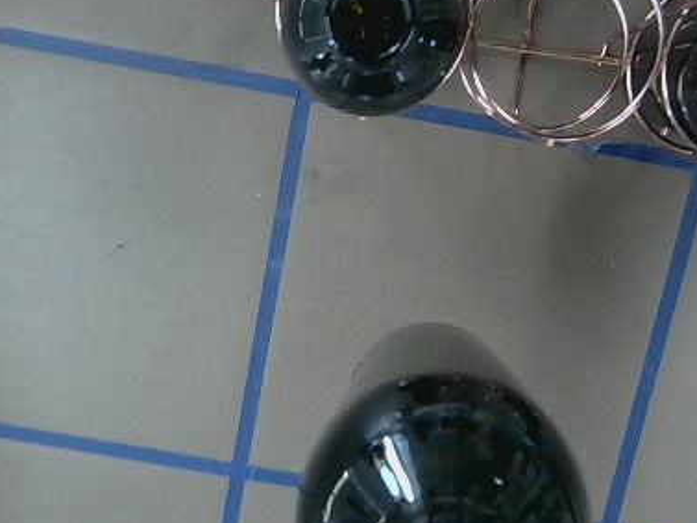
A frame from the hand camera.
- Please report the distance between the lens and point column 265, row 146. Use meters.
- approx. 0.503 m
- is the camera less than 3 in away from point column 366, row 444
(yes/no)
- no
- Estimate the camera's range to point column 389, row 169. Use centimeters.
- approx. 50.3 cm
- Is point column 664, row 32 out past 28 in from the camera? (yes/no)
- no
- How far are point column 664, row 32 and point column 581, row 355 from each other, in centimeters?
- approx. 21.8 cm
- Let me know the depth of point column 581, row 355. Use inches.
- approx. 20.6 in
